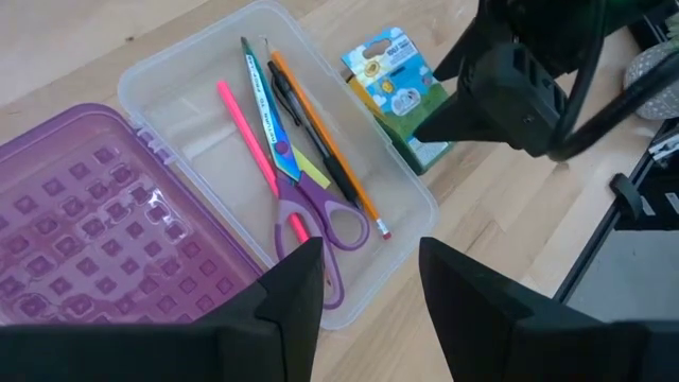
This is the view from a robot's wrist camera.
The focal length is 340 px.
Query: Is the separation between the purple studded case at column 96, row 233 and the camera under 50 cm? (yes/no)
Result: Yes
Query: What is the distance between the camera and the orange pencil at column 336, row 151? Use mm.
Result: 280
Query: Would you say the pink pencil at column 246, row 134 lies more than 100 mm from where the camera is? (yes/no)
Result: Yes
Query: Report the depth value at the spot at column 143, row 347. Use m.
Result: 0.036
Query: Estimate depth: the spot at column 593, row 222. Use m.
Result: 0.395
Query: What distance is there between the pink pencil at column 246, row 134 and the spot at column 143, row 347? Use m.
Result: 0.232
